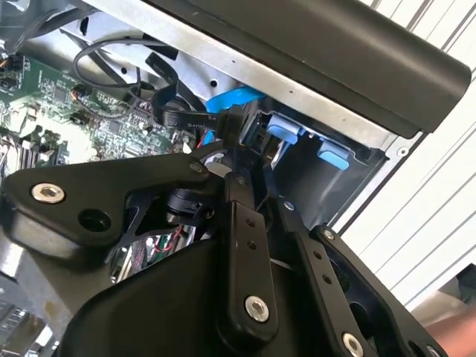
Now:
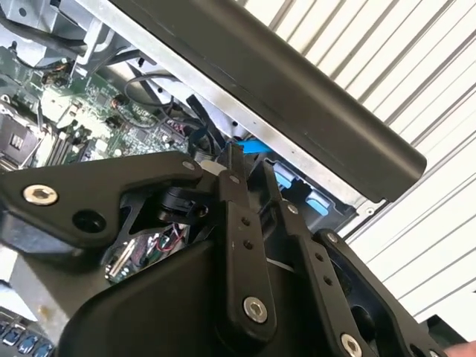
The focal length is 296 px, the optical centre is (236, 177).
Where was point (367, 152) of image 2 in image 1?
[390, 71]
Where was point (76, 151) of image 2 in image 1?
[45, 159]
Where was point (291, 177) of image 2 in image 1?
[295, 129]
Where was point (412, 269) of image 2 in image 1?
[441, 218]
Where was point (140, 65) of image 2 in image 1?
[84, 32]
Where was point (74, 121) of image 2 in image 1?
[38, 127]
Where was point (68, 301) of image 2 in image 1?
on the gripper
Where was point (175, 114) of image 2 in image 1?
[146, 94]
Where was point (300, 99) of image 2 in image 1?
[289, 14]
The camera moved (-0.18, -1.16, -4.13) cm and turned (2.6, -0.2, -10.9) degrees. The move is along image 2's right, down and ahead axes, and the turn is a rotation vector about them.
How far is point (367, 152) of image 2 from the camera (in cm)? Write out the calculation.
Same point in image 1: (390, 71)
Lens distortion: small
Corrected for the turn = (390, 71) rotated by (-2.6, 0.2, 10.9) degrees = (405, 116)
Shift in x = 405 − 367 = 38 px
Pixels from centre = 405 − 236 = 169 px
Depth = (focal length × move right − pixels from centre × move ahead) / shift = (296 × (-0.18) − 169 × (-4.13)) / 38 = (-53.28 − (-697.97)) / 38 = 644.69 / 38 = 17.0 cm
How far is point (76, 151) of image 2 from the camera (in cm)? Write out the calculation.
Same point in image 1: (45, 159)
Lens distortion: small
Corrected for the turn = (45, 159) rotated by (-2.6, 0.2, 10.9) degrees = (53, 137)
Shift in x = 53 − 76 = -23 px
Pixels from centre = 53 − 236 = -183 px
Depth = (focal length × move right − pixels from centre × move ahead) / shift = (296 × (-0.18) − (-183) × (-4.13)) / (-23) = (-53.28 − 755.79) / (-23) = -809.07 / (-23) = 35.2 cm
